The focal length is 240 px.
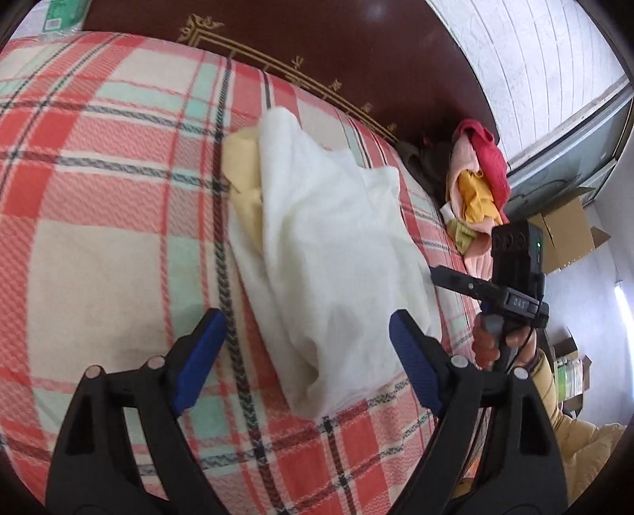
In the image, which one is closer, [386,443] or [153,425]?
[153,425]

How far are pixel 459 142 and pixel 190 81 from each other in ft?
1.464

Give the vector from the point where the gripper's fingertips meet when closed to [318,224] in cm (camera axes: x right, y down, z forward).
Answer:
(0.6, -5.0, 0.8)

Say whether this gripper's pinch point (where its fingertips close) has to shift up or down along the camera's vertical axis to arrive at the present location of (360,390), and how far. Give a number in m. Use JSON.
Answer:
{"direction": "down", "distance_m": 0.041}

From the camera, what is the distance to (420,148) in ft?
1.343

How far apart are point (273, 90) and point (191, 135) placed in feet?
0.468

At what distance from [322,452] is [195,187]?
0.173 m

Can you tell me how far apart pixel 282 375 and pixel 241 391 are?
0.89 inches

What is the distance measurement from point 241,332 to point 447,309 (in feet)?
0.950

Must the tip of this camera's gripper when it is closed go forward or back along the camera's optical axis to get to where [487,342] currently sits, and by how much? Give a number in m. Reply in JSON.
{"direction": "forward", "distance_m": 0.070}

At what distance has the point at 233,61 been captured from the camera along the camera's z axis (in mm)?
217

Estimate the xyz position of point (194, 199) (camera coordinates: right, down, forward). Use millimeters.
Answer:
(-65, -29, 127)

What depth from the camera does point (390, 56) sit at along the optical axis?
0.259 metres

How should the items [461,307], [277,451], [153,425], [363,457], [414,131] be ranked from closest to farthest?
[153,425] → [277,451] → [363,457] → [461,307] → [414,131]

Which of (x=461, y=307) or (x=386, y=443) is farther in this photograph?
(x=461, y=307)

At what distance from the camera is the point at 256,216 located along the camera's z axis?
0.127 meters

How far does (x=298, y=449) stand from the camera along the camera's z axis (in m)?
0.099

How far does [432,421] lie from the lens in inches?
6.77

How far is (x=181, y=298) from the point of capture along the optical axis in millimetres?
103

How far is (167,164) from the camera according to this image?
4.83 inches

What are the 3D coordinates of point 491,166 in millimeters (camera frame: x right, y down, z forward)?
(361, -166, 359)

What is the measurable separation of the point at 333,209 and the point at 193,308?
102mm

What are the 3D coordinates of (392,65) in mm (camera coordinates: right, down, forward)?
(127, -280, 273)

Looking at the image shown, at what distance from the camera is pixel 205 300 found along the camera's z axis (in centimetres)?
10.9

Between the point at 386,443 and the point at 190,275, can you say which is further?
the point at 386,443

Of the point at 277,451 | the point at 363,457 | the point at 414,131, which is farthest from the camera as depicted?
the point at 414,131

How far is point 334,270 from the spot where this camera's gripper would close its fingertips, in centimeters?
2.8
